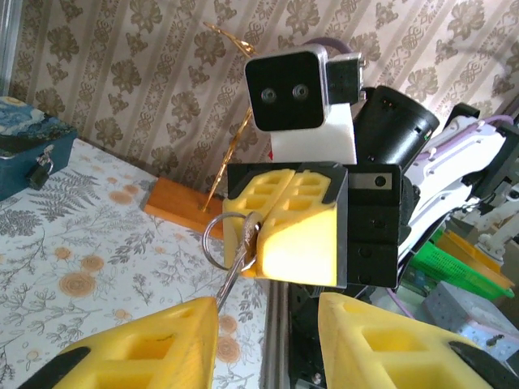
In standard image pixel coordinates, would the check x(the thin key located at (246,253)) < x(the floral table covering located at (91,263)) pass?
no
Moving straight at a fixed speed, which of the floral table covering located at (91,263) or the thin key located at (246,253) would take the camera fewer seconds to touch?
the thin key
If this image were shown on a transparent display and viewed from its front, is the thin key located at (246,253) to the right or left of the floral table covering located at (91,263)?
right
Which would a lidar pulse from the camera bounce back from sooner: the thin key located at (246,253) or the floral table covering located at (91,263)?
the thin key
